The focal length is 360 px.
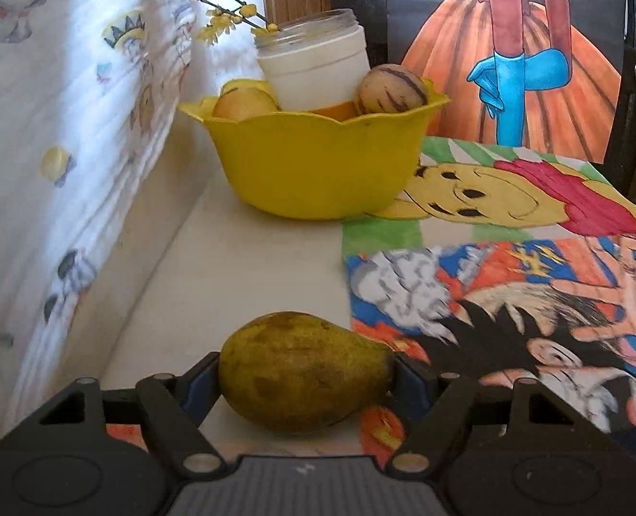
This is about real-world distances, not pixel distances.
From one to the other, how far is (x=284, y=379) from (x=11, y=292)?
10.6 centimetres

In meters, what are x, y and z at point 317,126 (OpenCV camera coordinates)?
(0.000, -0.078, 0.200)

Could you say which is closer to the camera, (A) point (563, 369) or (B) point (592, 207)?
(A) point (563, 369)

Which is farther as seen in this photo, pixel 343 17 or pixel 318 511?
pixel 343 17

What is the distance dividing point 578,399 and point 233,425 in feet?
0.59

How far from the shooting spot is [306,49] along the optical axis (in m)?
0.21

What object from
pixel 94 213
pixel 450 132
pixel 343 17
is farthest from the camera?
pixel 450 132

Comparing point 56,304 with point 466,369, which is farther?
point 466,369

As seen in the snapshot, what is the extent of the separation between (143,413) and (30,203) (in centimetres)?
9.5

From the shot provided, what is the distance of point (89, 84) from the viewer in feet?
0.41

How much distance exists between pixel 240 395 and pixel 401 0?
25.38 inches

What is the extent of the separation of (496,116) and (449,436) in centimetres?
71.8

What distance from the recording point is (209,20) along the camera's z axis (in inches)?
9.45

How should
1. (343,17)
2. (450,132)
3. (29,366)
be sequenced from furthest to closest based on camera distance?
1. (450,132)
2. (343,17)
3. (29,366)

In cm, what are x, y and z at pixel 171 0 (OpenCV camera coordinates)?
(-10.1, -18.5, 18.8)

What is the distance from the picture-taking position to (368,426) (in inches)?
5.77

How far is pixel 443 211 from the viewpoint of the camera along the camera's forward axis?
0.987ft

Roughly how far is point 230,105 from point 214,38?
7.9 centimetres

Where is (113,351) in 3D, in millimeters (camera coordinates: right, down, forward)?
(-119, 54, 178)

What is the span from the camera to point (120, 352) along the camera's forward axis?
0.18 metres

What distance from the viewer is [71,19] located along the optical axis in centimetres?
10.7

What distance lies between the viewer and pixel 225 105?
24.3 cm

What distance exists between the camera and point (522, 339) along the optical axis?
17.9 centimetres
